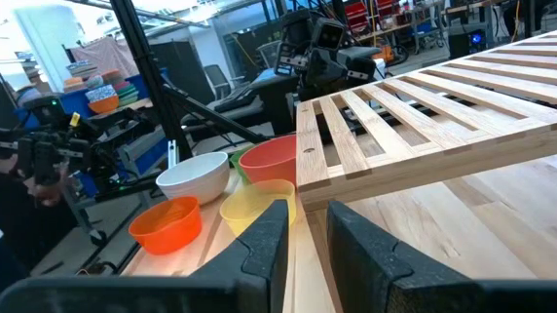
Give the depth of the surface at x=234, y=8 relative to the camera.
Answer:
485.4cm
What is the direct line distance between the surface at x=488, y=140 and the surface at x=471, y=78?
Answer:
14.1cm
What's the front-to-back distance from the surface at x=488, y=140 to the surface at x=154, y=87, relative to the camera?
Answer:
57.2cm
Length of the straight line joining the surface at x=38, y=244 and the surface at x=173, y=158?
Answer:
275.6cm
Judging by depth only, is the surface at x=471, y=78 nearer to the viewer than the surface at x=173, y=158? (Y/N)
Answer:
Y
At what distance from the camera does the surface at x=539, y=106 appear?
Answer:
19.0cm
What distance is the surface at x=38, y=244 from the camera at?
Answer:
272.1cm
